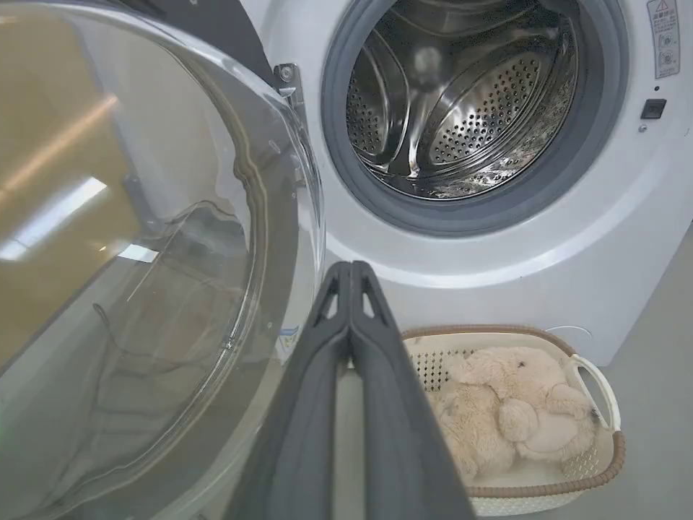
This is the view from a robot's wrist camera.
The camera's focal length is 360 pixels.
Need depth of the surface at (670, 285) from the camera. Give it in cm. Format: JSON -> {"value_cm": 79.3}
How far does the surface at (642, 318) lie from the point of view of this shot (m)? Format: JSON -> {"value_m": 0.729}
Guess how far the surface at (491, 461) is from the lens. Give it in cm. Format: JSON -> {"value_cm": 47.4}
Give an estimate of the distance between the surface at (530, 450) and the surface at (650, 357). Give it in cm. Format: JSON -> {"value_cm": 40.2}
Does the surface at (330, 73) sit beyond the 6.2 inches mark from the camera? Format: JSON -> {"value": true}
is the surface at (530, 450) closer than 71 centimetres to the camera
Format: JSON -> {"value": true}
